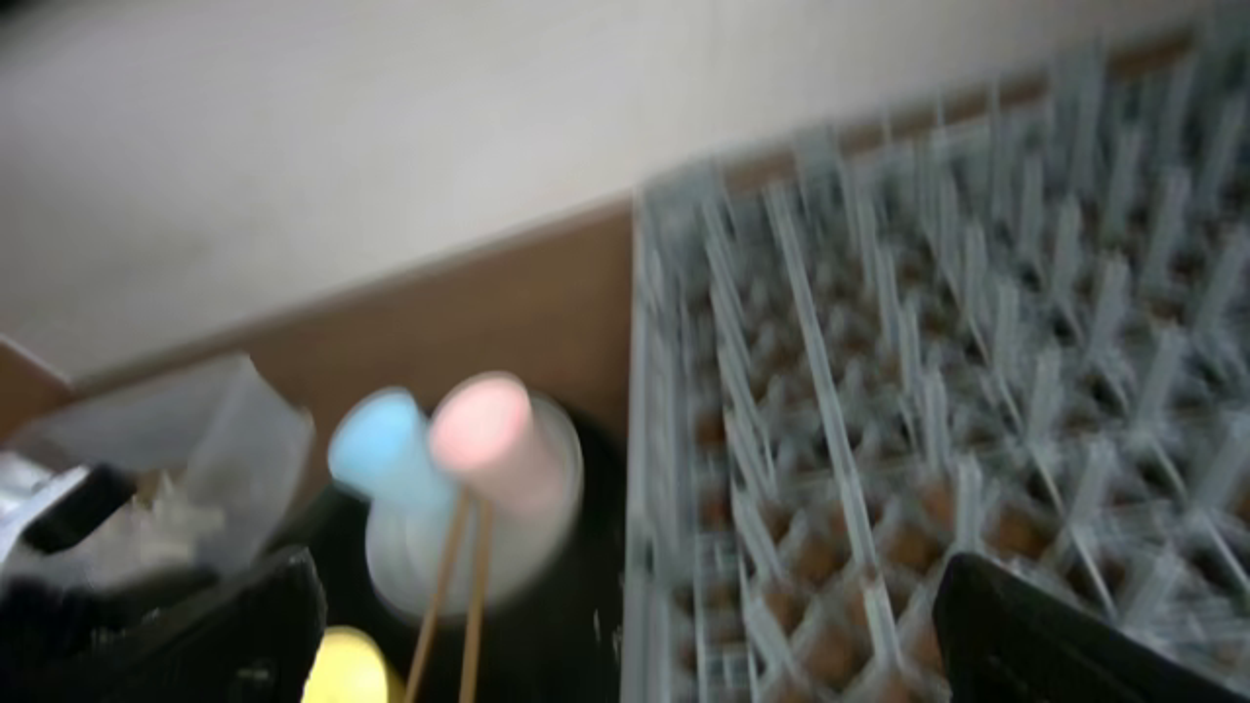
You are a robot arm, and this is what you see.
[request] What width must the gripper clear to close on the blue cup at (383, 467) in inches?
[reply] About 2.5 inches.
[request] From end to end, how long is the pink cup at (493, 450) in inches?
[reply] About 4.1 inches.
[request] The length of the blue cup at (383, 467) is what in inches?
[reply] About 3.6 inches.
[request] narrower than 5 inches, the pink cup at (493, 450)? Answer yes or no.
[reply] Yes.
